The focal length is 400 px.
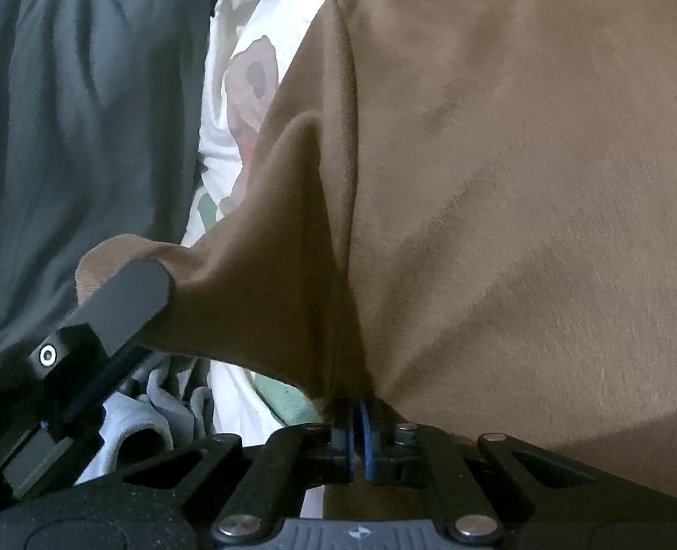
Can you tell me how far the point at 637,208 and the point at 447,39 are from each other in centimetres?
11.3

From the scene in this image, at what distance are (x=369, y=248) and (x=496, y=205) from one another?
0.178 feet

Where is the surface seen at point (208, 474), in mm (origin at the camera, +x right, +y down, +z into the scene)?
(-25, 37, 66)

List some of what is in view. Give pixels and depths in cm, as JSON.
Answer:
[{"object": "dark grey cloth", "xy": [57, 136], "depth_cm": 28.6}, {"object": "brown garment", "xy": [528, 190], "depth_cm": 12.3}]

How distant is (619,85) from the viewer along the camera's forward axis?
0.346 feet

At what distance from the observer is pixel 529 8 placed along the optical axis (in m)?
0.13

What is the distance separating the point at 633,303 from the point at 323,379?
0.12m

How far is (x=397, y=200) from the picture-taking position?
0.16 m

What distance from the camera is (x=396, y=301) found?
0.15 m

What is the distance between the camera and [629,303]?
0.308ft

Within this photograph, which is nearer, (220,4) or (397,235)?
(397,235)

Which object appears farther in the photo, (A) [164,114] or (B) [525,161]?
(A) [164,114]

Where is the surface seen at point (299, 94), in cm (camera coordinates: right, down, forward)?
(-2.2, -10.1, 20.7)

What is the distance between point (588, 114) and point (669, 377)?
0.297 feet

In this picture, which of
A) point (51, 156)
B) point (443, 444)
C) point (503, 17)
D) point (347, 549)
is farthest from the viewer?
point (51, 156)

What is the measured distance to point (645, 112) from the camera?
0.10 metres

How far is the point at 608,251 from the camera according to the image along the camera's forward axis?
0.332 feet

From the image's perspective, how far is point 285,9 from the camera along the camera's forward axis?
0.24 meters
